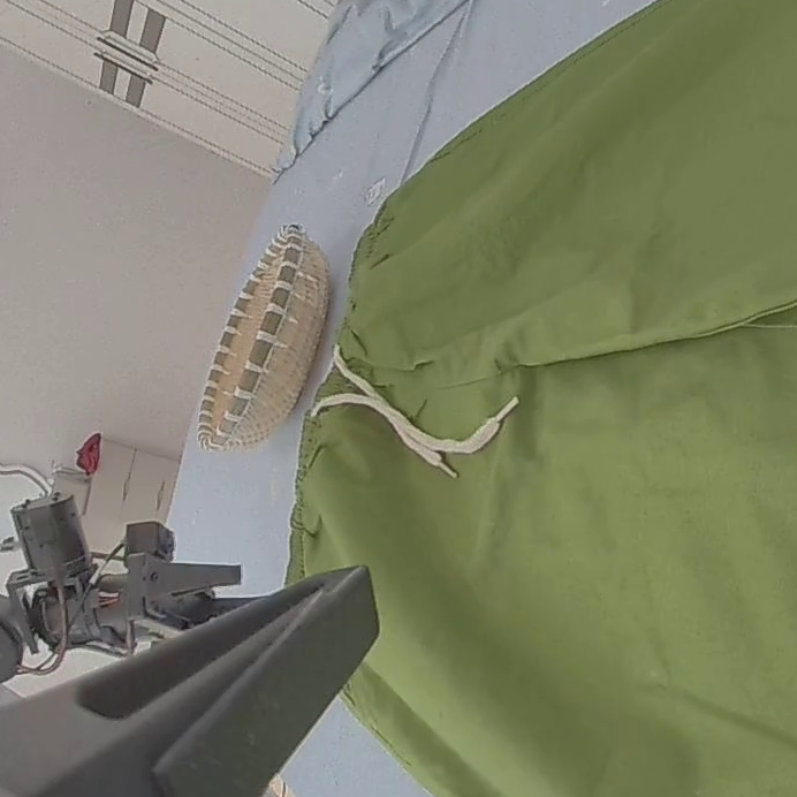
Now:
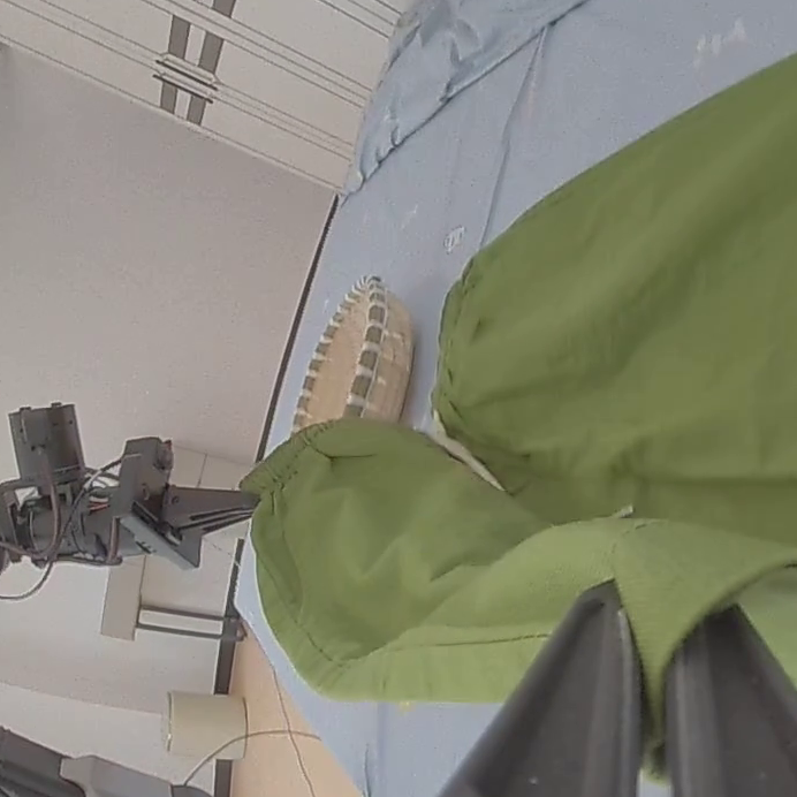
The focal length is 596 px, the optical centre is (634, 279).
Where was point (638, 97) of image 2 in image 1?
[551, 38]
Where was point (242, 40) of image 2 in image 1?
[183, 19]
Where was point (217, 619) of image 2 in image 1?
hidden
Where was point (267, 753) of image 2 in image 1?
hidden
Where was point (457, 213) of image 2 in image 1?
[380, 167]
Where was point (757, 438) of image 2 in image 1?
[630, 306]
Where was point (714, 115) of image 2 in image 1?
[615, 40]
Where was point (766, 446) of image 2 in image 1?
[638, 312]
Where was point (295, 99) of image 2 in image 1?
[234, 82]
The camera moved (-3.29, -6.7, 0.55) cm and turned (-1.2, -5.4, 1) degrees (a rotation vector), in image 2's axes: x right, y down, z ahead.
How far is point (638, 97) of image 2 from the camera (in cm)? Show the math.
Match in image 1: (551, 38)
Lens distortion: too large to triangulate
Estimated depth ≈ 49.9 cm
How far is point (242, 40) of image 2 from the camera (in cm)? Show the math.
Match in image 1: (183, 19)
Lens distortion: too large to triangulate
Estimated depth ≈ 157.5 cm
